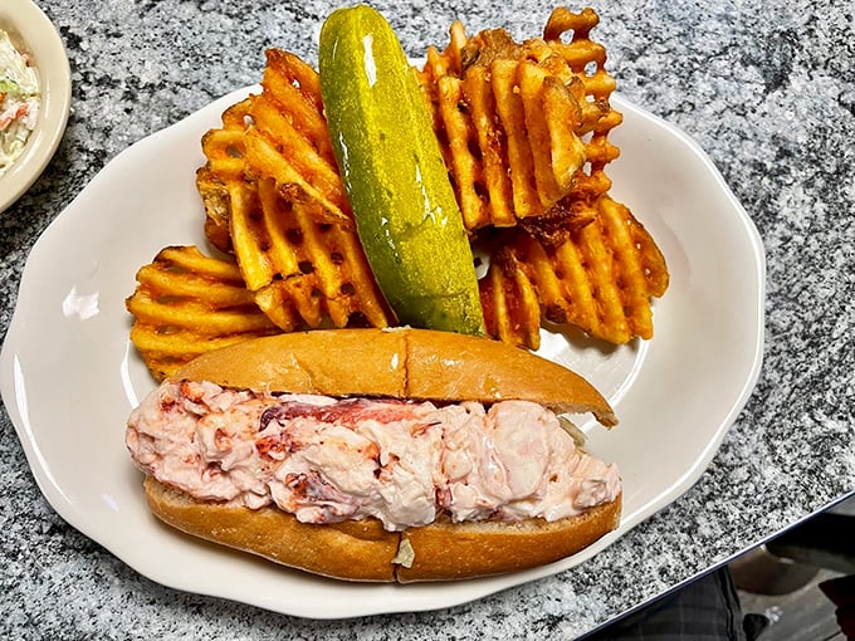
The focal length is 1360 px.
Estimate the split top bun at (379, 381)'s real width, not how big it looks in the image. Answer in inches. roughly 3.4 inches
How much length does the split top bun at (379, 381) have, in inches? roughly 6.7 inches
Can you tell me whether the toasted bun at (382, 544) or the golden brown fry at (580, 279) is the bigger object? the toasted bun
